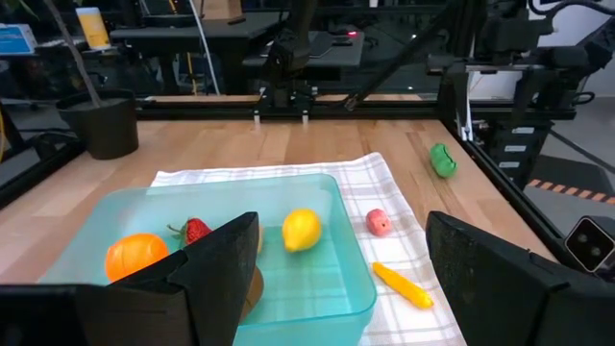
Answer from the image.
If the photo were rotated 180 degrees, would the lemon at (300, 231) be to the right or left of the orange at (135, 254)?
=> left
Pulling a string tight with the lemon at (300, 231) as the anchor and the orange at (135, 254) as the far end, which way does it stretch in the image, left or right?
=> left
